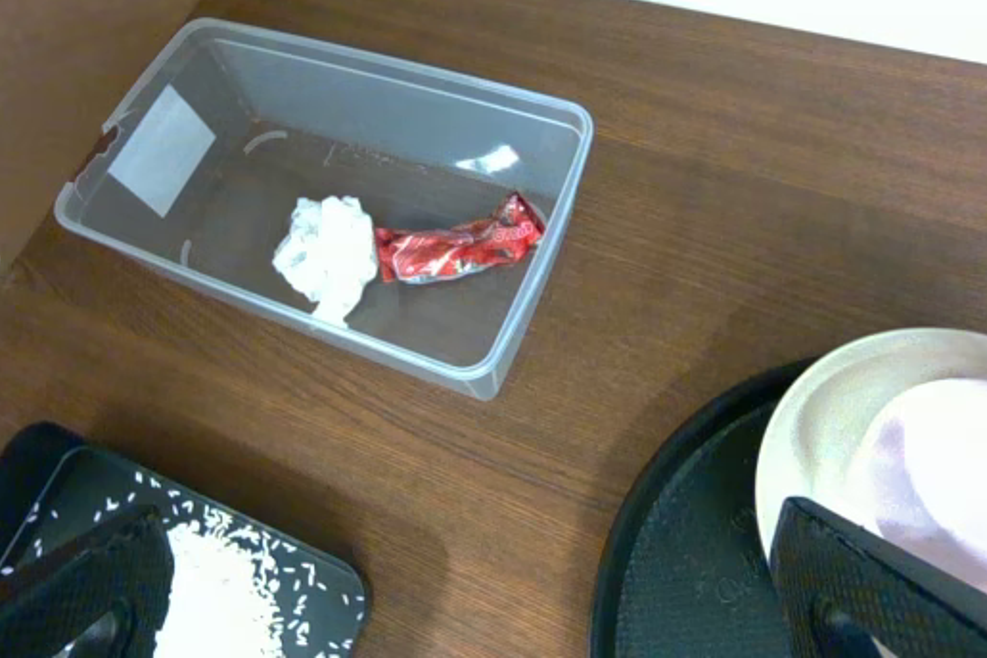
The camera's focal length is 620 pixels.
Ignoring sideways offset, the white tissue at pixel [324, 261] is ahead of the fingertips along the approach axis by thirteen inches.
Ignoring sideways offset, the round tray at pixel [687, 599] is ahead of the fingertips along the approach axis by seven inches.
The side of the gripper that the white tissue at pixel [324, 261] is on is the left.
